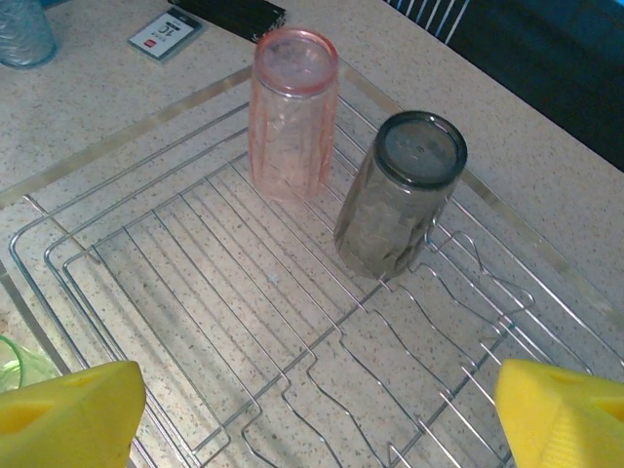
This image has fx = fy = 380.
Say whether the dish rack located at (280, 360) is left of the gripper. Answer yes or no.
Yes
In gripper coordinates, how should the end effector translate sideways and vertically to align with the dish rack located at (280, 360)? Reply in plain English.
Aligning the claw with the dish rack located at (280, 360) in gripper coordinates takes 0.032 m to the left and 0.176 m down.
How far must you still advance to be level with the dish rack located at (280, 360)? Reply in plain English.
Measured along the approach axis, the fingertips are short of the dish rack located at (280, 360) by 0.189 m.
